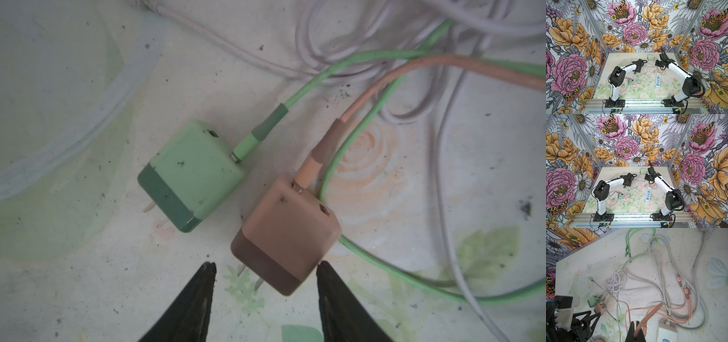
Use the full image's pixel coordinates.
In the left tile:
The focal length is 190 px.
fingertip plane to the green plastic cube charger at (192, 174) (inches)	1
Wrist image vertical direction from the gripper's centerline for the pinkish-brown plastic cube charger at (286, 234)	up
